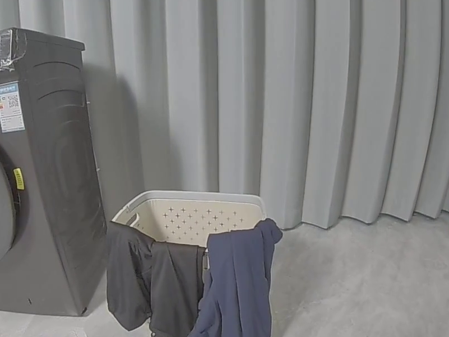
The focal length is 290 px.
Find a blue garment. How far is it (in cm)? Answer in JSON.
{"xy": [234, 308], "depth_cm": 60.8}
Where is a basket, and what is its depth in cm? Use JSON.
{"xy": [167, 215], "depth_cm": 90.8}
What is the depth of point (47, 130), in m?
0.682
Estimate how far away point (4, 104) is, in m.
0.568
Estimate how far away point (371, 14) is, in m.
0.992
